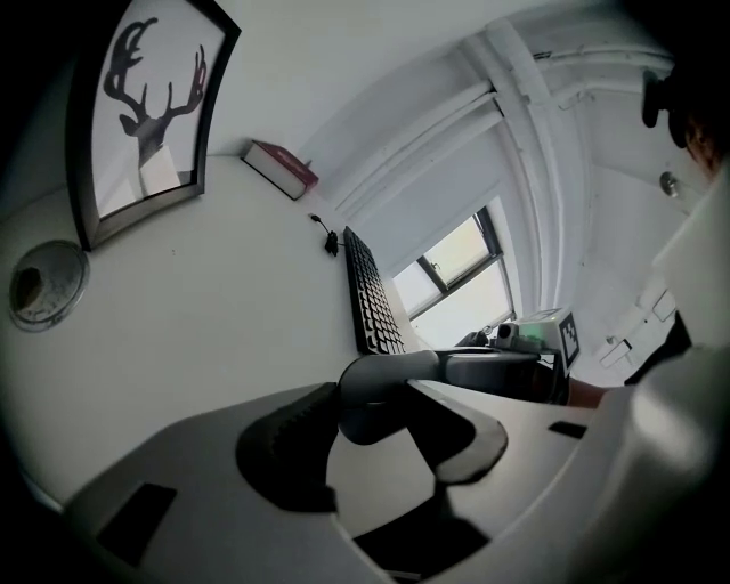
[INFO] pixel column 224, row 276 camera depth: 130 millimetres
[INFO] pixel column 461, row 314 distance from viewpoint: 2276 millimetres
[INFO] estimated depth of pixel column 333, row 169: 956 millimetres
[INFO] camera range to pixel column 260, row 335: 129 millimetres
